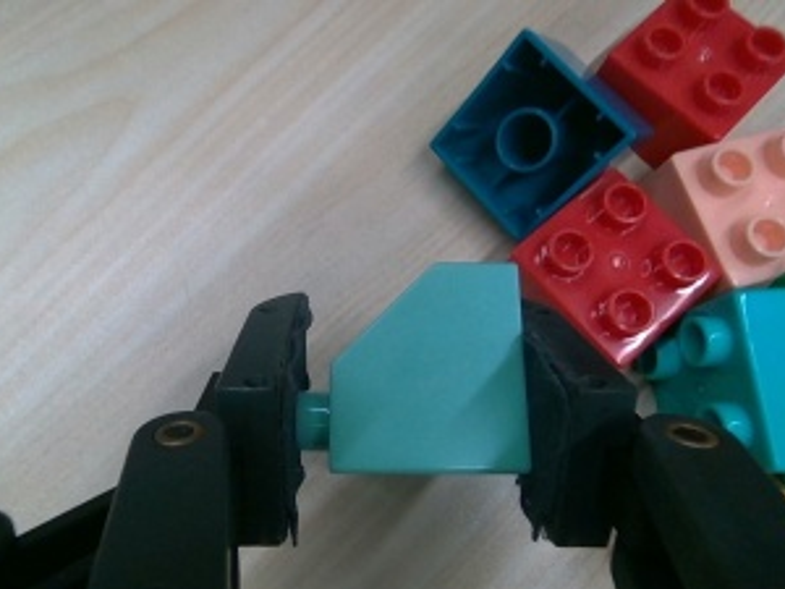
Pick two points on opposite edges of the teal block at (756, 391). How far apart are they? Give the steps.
Real size ≈ 3.1 cm
Edge pixels: (728, 293), (779, 472)
Apparent size = √((779 − 728)² + (472 − 293)²) = 186 px
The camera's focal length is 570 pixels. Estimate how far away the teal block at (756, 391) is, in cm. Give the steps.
Distance = focal length × real size ÷ apparent size = 570 × 3.1 ÷ 186 = 9.5 cm
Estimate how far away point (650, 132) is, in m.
0.128
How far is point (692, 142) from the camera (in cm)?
12.8
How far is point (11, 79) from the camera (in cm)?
14.6
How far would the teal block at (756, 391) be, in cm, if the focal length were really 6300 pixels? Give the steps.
Distance = focal length × real size ÷ apparent size = 6300 × 3.1 ÷ 186 = 105.0 cm
